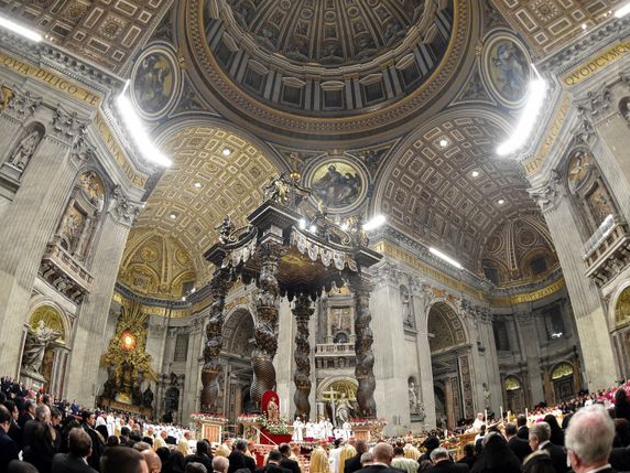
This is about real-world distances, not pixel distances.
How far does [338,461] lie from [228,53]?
17.4 m

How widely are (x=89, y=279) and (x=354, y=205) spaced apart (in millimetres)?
11148

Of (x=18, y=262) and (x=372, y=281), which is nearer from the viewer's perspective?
(x=18, y=262)

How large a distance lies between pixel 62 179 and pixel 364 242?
8.14 meters

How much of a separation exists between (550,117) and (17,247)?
15065mm

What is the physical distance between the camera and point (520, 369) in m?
25.2

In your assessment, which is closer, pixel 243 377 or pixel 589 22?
pixel 589 22

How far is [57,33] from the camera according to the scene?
15325 mm

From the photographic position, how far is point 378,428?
1281 cm

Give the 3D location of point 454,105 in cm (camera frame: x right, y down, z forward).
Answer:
(546, -514, 2097)

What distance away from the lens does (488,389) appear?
22870mm

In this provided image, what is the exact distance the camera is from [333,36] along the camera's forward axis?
24020mm

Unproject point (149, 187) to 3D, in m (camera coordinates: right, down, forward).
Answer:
(-6.14, -1.81, 20.31)

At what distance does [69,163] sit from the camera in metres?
14.9

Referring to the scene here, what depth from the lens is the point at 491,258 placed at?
27.3 m

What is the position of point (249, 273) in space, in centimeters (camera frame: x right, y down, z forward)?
(-165, 94, 1377)

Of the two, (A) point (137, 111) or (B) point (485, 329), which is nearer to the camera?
(A) point (137, 111)

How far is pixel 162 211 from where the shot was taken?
2490 cm

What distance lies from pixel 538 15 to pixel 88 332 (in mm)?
15972

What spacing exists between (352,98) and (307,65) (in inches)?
95.9

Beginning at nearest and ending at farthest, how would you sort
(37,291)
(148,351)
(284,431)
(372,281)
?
(284,431) → (37,291) → (372,281) → (148,351)

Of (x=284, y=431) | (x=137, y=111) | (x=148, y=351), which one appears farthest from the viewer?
(x=148, y=351)

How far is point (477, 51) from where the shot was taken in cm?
1913
